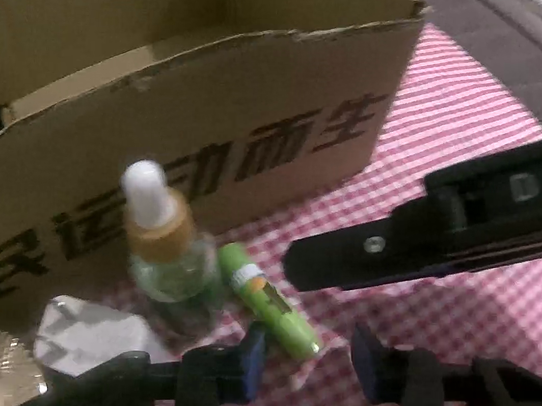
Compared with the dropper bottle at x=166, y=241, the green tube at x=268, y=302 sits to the right in the photo.
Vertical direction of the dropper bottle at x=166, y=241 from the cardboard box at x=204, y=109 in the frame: down
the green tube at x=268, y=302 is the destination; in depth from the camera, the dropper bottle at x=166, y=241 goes farther
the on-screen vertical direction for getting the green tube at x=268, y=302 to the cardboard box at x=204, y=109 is up
